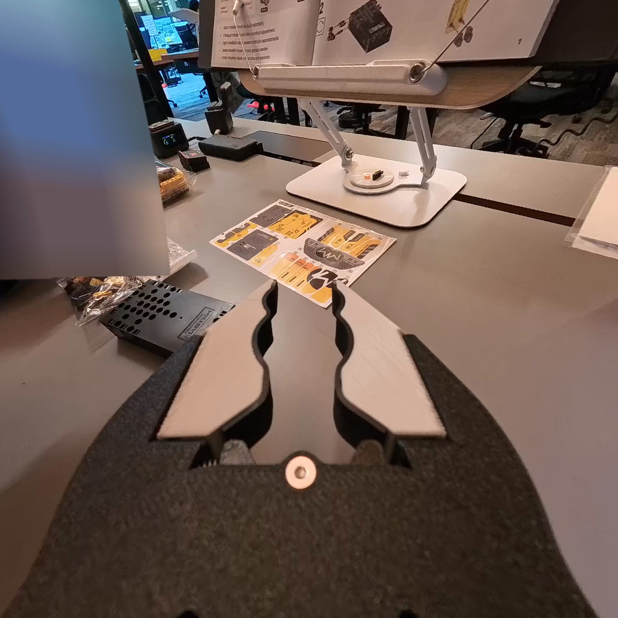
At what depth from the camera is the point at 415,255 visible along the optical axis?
0.271m

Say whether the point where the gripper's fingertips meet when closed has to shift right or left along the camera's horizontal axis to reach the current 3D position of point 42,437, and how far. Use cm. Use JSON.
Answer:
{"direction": "left", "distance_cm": 18.8}

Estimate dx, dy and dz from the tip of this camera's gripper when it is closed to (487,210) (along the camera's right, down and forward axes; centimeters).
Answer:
(21.4, -10.4, 15.9)

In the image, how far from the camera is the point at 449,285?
23.8 centimetres

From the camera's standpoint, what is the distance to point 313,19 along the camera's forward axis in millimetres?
241

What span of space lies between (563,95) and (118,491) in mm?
2204

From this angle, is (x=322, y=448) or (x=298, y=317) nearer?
(x=322, y=448)

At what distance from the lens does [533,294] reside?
0.220 metres

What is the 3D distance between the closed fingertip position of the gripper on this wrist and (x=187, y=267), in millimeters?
204

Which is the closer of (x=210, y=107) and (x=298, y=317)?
(x=298, y=317)

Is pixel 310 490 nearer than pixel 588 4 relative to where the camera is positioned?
Yes

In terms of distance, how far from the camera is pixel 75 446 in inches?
6.94

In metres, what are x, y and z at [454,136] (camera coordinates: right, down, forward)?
(1.337, -1.586, 2.381)

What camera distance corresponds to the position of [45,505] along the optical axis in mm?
155

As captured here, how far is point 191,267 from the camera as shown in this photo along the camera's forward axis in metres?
0.298

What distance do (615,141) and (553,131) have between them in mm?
420

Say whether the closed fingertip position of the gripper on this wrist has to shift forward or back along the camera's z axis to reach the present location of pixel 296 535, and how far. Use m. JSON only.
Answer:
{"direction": "back", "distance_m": 0.109}

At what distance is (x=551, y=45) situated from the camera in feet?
0.507

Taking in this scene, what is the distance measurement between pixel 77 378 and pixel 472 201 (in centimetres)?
45.5

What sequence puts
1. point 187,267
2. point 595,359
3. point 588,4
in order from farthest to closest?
point 187,267, point 595,359, point 588,4

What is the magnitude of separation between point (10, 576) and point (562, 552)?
0.276 m

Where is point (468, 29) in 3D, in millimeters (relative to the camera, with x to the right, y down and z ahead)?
(108, -188, 175)

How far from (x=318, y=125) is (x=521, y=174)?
0.944 ft

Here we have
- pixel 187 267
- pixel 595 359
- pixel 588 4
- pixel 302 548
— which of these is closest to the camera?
pixel 302 548

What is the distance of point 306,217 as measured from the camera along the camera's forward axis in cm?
34.6

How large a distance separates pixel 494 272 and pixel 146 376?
31.8 centimetres

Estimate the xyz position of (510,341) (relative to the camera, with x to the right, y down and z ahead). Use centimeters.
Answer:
(15.1, 2.4, 19.4)
